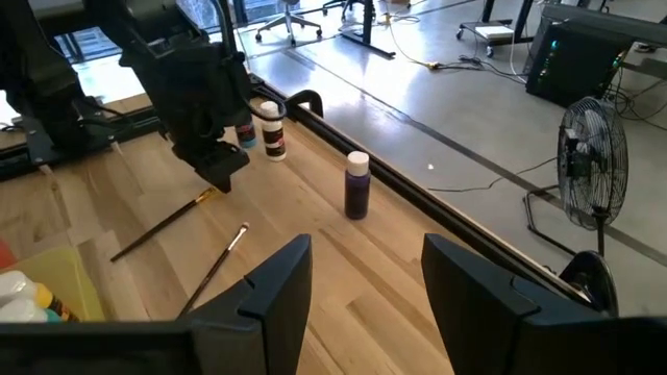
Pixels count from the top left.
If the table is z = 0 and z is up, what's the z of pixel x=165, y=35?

It's 238 millimetres up.

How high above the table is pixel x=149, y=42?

Its height is 236 millimetres.

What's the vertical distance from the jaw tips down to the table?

I'd estimate 271 millimetres.

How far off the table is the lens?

It's 358 millimetres up.

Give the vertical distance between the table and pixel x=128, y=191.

Its height is 0 millimetres.

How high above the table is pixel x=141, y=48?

It's 235 millimetres up.

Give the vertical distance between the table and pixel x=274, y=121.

It's 78 millimetres up.

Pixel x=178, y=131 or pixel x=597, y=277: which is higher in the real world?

It's pixel x=178, y=131.

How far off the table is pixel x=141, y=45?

It's 237 millimetres up.

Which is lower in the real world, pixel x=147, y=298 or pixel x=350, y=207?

It's pixel x=147, y=298.

